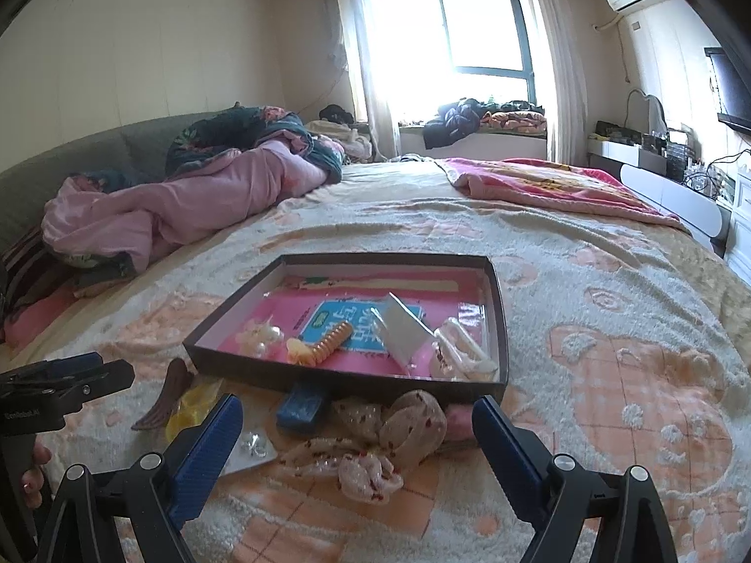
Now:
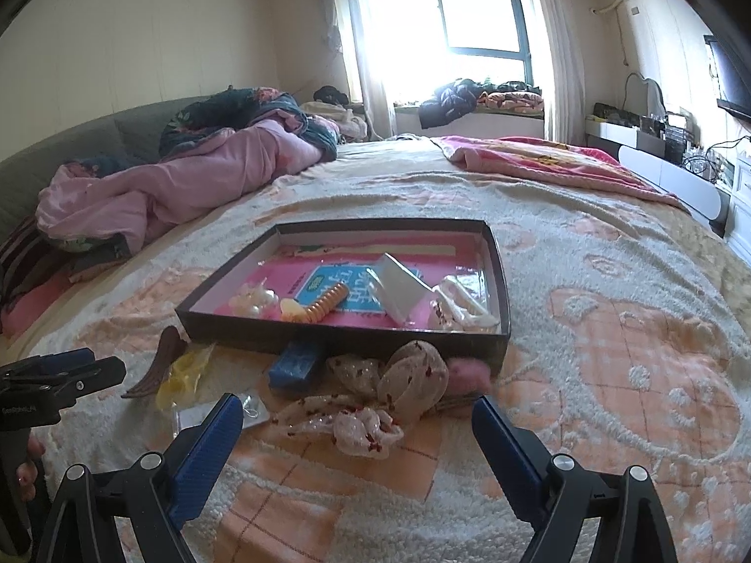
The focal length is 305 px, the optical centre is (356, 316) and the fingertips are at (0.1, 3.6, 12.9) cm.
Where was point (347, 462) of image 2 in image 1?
[351, 503]
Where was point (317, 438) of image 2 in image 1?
[323, 479]
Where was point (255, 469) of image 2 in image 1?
[263, 505]
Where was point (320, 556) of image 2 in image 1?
out of view
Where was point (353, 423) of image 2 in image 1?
[357, 470]
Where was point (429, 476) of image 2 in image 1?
[427, 514]
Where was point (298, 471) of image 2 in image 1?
[304, 508]
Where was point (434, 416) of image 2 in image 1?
[433, 458]
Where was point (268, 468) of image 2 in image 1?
[276, 504]
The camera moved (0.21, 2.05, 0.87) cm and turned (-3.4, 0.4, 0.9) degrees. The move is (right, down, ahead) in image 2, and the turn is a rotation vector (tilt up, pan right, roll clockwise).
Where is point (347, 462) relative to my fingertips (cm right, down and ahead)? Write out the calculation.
Same point in image 1: (351, 503)
Lens distortion: too large to triangulate
Depth ≈ 15.9 cm
Right of the camera ≈ -0.5 cm
Down from the camera ≈ 8.3 cm
Offset = (right, down, depth) − fingertips = (-0.5, 8.3, 15.9) − (0.1, 3.6, 12.9) = (-0.6, 4.7, 3.0) cm
Between the fingers? no
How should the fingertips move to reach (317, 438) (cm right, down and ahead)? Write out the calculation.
Same point in image 1: (323, 479)
Lens distortion: too large to triangulate
Depth ≈ 17.7 cm
Right of the camera ≈ -2.4 cm
Down from the camera ≈ 7.5 cm
Offset = (right, down, depth) − fingertips = (-2.4, 7.5, 17.7) − (0.1, 3.6, 12.9) = (-2.5, 3.9, 4.8) cm
Between the fingers? no
